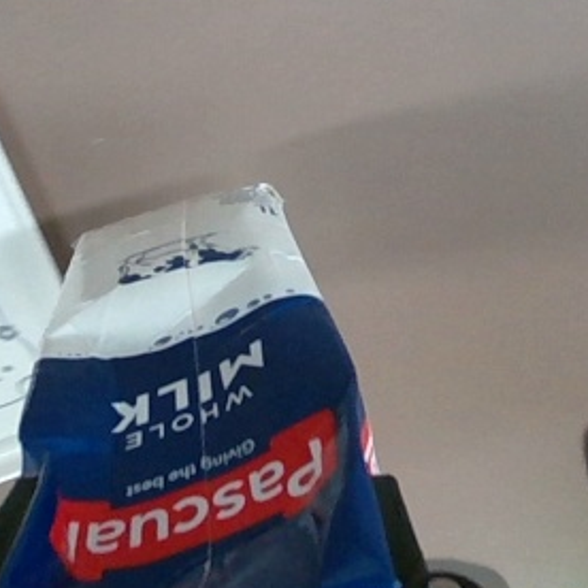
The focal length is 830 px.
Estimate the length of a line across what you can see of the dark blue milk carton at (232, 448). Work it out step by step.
True span ~ 6.2 cm
Edge pixels: (32, 472), (368, 433)
Apparent span = sqrt((368 - 32)**2 + (472 - 433)**2) = 338 px
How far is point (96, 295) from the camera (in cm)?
21.8
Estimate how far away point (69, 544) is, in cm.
13.3
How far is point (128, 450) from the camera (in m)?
0.150
